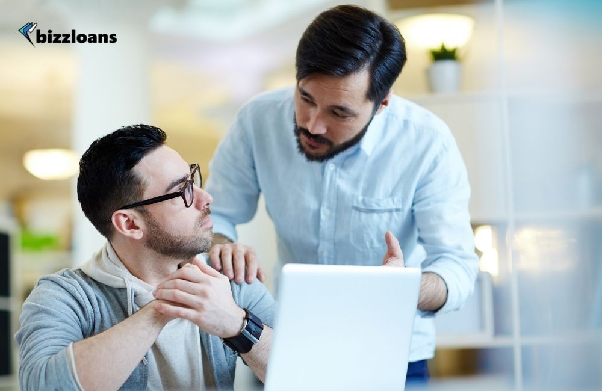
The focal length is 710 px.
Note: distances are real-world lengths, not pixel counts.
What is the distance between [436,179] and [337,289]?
29.8 inches

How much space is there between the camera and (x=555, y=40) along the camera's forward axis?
301 centimetres

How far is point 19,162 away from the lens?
516cm

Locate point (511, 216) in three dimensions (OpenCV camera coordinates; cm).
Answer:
(80, 8, 268)

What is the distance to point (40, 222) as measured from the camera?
4.92 m

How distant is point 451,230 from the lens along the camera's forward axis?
165cm

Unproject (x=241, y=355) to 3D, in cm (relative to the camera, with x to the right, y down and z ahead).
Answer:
(-11, 31, 134)

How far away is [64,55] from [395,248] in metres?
3.76

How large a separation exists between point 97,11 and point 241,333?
2.79 metres

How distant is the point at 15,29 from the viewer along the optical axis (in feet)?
13.3

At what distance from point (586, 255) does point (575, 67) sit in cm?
79

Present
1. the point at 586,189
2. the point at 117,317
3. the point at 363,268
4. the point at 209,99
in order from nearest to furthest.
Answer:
the point at 363,268, the point at 117,317, the point at 586,189, the point at 209,99

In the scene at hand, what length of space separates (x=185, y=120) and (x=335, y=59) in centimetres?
341

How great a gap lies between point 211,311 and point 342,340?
252 mm

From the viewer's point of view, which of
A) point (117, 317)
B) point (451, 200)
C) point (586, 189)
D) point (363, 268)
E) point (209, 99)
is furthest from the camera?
point (209, 99)

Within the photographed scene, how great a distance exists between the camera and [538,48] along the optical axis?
10.1ft

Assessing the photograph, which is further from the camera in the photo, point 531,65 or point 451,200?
point 531,65

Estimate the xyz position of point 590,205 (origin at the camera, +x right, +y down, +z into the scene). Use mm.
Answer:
(1106, 38, 2695)

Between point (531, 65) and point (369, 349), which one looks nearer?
point (369, 349)

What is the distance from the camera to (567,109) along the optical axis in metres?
2.90

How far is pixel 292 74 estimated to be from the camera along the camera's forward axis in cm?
450

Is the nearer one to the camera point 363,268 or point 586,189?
point 363,268

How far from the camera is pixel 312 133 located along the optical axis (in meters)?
1.56
